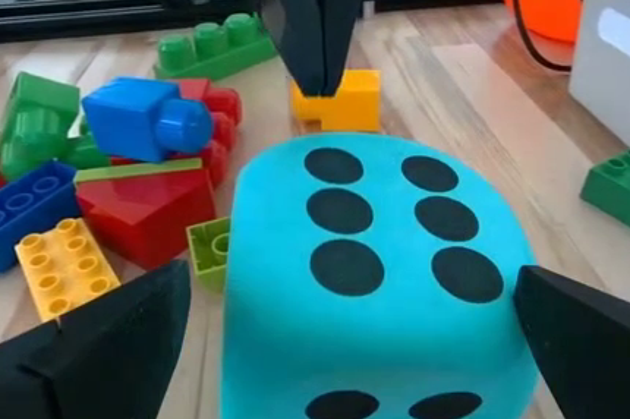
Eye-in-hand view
Question: Is the gripper's right side, from the camera's view, the side facing the yellow brick at (65, 264)?
Answer: no

Question: Would pulling the teal die at (380, 372) toward the yellow brick at (65, 264) mean dragging it to the right in the image?
Answer: no

Question: Using a camera frame where z increases straight out from the lens, is the z value of the yellow brick at (65, 264) larger than that of the teal die at (380, 372)?
Answer: yes

Question: If a lamp at the camera lit two equally pale objects, which would get more light, the teal die at (380, 372) or the yellow brick at (65, 264)?
Answer: the teal die

